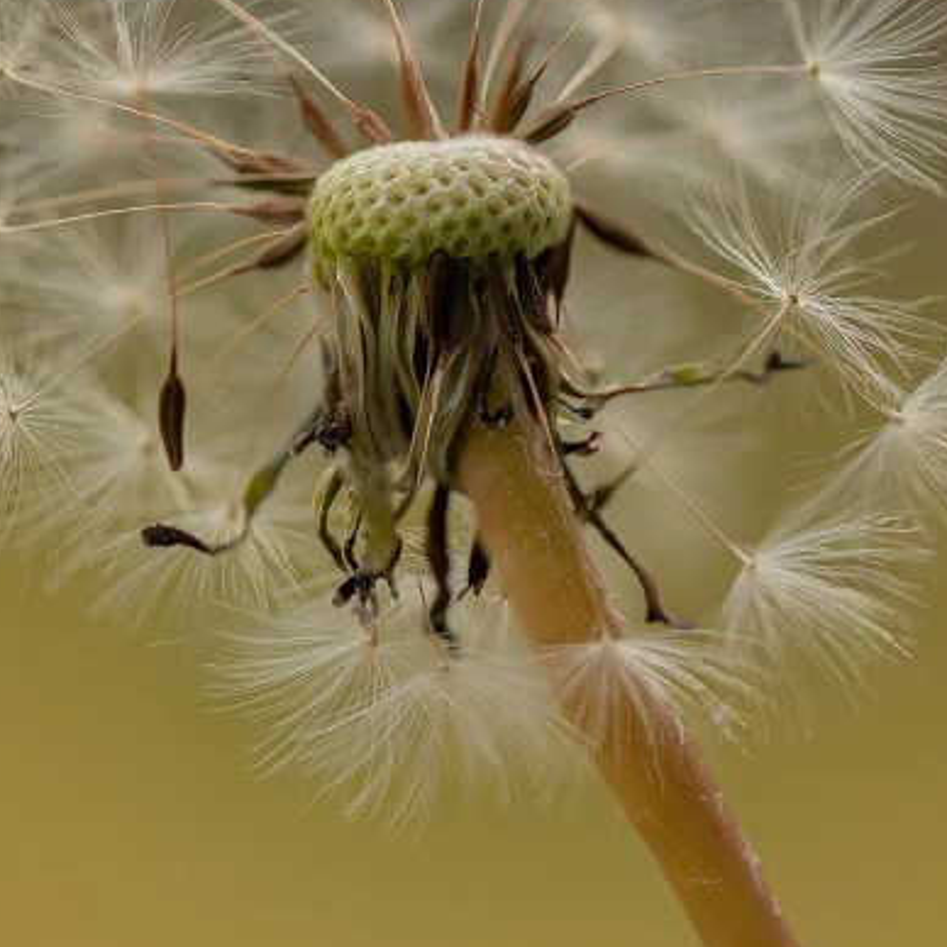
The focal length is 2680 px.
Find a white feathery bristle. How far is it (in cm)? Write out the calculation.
Location: (389, 706)
Edges: (220, 667), (565, 748)
Size in the image = sqrt((565 - 220)^2 + (748 - 667)^2) = 354 px
Real size: about 1.2 cm
Distance = focal length * real size / size in the image = 2680 * 1.2 / 354 = 9.1 cm
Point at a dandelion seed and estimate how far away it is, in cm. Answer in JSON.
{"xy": [889, 52], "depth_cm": 9.6}
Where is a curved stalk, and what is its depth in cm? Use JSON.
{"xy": [669, 796], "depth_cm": 8.1}
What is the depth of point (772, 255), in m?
0.092
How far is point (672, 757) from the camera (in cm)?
8.2
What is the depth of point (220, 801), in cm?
12.6
